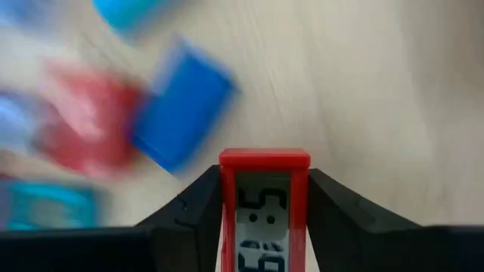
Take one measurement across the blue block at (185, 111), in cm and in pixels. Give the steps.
Actual span ≈ 3.7 cm
Edges: (157, 94), (210, 127)
Span in pixels = sqrt((210 - 157)^2 + (127 - 94)^2) = 62 px
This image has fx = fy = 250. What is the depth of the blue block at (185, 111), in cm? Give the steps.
Distance from the camera = focal length * actual span / span in pixels = 250 * 3.7 / 62 = 14.9 cm
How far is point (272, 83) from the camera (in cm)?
14.2
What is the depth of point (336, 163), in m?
0.134
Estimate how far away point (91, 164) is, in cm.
14.5
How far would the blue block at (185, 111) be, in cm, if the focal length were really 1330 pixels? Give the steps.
Distance from the camera = focal length * actual span / span in pixels = 1330 * 3.7 / 62 = 79.4 cm
